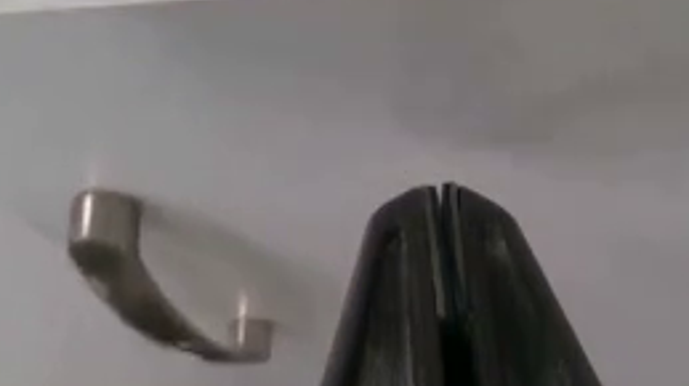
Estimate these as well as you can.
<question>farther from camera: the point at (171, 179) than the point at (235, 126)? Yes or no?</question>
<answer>Yes</answer>
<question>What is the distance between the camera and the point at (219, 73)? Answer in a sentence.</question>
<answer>I'd say 0.123 meters.</answer>
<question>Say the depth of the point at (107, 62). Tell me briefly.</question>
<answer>Roughly 0.121 meters from the viewpoint.</answer>
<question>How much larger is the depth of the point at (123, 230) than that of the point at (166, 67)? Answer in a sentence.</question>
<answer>Depth difference is 0.048 meters.</answer>
